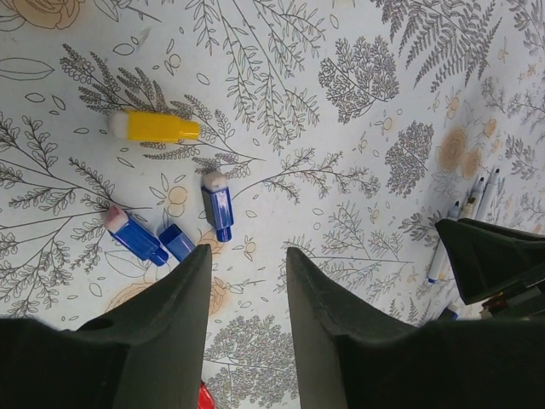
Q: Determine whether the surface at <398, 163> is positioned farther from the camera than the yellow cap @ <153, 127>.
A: yes
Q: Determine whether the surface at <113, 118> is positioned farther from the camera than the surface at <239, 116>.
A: no
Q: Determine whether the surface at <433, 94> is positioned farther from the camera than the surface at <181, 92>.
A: yes
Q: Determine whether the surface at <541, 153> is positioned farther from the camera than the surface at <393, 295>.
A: yes
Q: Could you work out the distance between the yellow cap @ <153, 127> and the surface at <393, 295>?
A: 0.287 metres
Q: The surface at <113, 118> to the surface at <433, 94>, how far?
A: 0.240 metres
